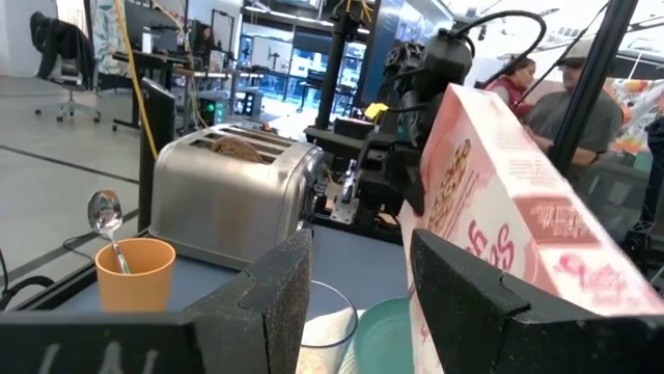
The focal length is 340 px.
**Pulling the orange cup @ [137, 291] toward the side edge of the photo it's closest to: right or left?**
left

**Pulling a blind down over this picture from the top, which disappears first: the orange cup @ [137, 291] or the spoon @ [105, 211]?**
the spoon

**Ignoring the half of the frame that the spoon @ [105, 211] is in, which half remains to look at, right or left?**
right

**To push the orange cup @ [137, 291] out of the shot without it ever being centred, should the camera turn left or right?**
right

